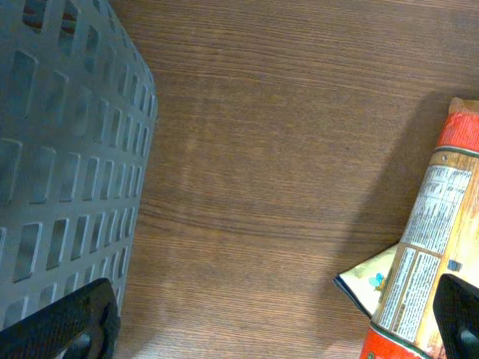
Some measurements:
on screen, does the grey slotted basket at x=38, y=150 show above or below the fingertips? Above.
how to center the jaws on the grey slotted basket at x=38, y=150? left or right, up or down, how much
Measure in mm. Left: 124 mm, up: 13 mm.
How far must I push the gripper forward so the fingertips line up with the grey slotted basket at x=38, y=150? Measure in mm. 86 mm.
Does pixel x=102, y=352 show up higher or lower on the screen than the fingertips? Lower.
